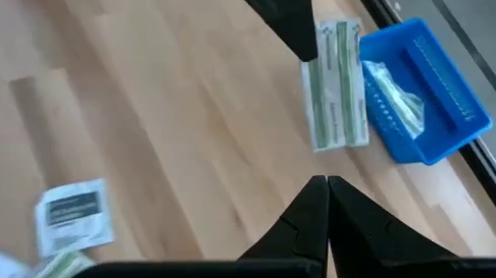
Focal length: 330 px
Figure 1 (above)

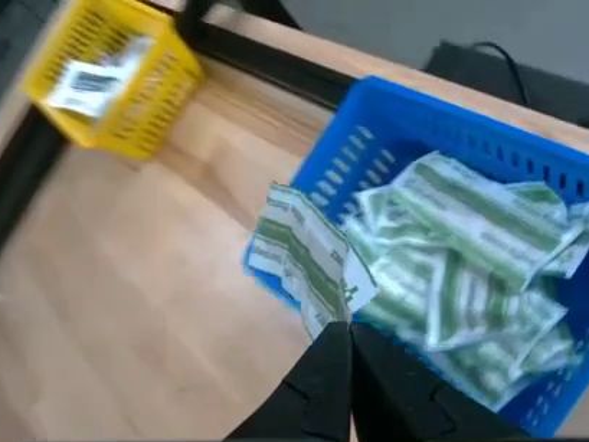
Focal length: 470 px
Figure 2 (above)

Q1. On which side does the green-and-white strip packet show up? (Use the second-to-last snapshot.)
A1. right

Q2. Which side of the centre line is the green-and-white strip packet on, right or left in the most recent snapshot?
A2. right

